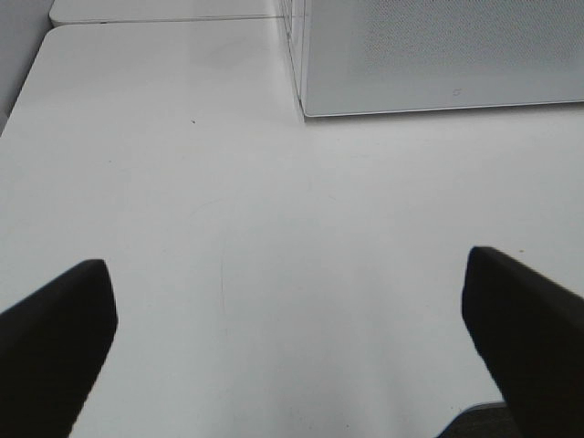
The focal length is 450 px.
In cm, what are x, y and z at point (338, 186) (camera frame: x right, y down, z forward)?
(5.3, -1.4, 49.4)

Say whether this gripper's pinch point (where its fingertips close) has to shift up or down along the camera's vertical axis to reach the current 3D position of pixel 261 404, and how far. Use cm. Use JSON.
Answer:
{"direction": "down", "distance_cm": 12.7}

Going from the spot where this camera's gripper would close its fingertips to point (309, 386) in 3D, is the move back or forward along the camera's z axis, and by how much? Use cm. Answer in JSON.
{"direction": "forward", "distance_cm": 23.8}

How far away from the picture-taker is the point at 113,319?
0.123m

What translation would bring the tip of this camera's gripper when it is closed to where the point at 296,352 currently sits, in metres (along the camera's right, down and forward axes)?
(0.005, 0.096, 0.255)

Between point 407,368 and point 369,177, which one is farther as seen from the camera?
point 369,177

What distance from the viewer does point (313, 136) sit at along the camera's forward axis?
1.791 feet

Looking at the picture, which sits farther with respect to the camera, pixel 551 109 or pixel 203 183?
pixel 551 109

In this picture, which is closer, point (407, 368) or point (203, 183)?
point (407, 368)

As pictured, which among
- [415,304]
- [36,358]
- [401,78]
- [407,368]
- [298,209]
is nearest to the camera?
[36,358]

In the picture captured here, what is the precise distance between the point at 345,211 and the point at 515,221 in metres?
0.174

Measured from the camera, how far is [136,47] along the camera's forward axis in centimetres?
66.1

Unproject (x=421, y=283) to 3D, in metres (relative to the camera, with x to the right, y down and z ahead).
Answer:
(0.121, 0.078, 0.419)

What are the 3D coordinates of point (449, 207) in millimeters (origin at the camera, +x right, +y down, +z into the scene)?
(168, 9, 477)

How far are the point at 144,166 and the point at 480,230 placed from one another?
14.44 inches

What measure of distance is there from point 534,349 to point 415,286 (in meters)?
0.334

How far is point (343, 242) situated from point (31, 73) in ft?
1.601

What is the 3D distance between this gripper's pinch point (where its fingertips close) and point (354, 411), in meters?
0.266

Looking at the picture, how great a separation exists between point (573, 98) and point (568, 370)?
587 millimetres

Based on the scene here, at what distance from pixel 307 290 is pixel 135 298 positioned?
0.154 m

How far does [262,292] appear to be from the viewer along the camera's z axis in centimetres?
41.0

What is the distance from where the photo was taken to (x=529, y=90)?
21.56 inches

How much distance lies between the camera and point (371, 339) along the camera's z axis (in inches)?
15.09

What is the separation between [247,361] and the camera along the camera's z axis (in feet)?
1.213

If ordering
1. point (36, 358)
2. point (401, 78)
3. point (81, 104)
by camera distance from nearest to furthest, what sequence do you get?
point (36, 358), point (401, 78), point (81, 104)

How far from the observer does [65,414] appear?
0.098 metres

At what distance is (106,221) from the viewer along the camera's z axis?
1.506 feet
